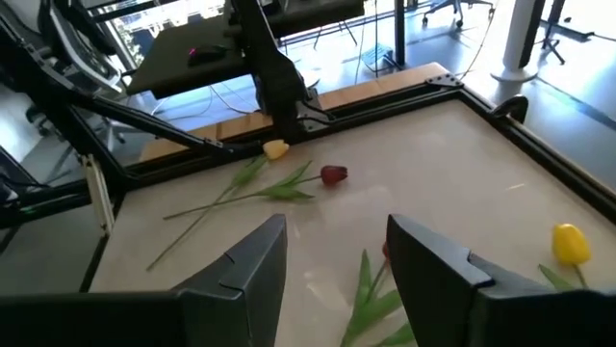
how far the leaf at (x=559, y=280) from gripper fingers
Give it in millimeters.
372mm.
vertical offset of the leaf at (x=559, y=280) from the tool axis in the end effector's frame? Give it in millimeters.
Down 179mm.
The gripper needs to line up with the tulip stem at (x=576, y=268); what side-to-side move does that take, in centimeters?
Right 29.1cm.
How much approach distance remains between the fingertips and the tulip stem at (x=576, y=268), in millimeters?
200mm.
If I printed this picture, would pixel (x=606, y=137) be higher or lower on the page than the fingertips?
Higher.
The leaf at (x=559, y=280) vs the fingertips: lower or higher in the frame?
Lower.
